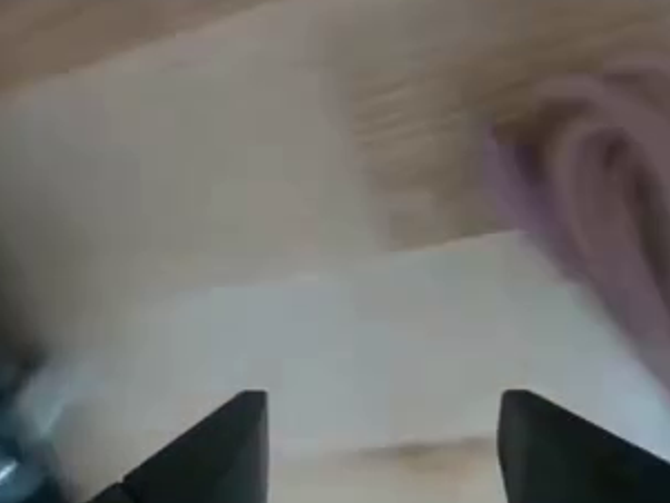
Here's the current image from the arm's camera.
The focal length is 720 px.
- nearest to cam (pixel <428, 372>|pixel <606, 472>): pixel <606, 472>
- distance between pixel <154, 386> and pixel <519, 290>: 0.068 m
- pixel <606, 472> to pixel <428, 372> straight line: 0.048 m
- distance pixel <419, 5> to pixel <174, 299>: 0.061 m
